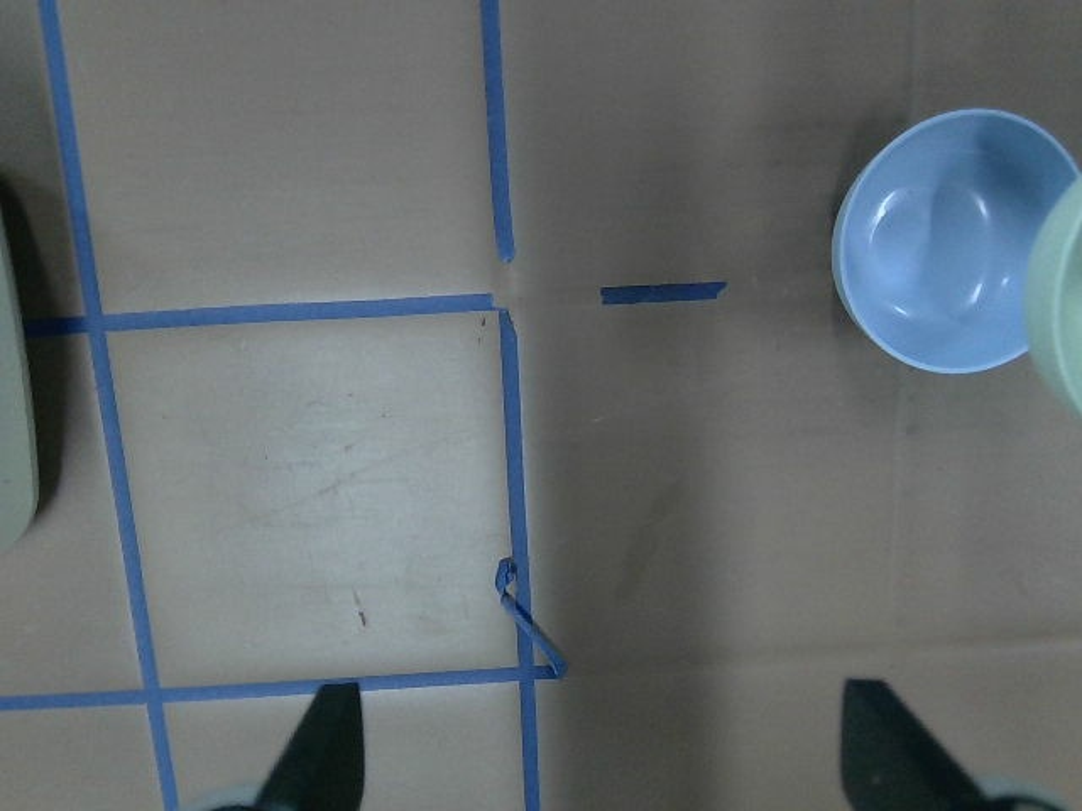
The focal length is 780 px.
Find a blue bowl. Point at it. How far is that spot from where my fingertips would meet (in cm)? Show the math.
Where the fingertips would meet: pixel (606, 689), depth: about 16.0 cm
Blue bowl: pixel (939, 240), depth: about 45.3 cm
Ahead = object depth - fingertip depth = 45.3 - 16.0 = 29.3 cm
Right of the fingertips: about 21.5 cm
Down from the fingertips: about -15.4 cm
Straight-line distance = sqrt(ahead^2 + right^2 + down^2) = sqrt(29.3^2 + 21.5^2 + (-15.4)^2) = 39.5 cm
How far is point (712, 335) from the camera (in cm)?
46.8
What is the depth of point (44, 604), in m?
0.487
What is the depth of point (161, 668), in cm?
49.7
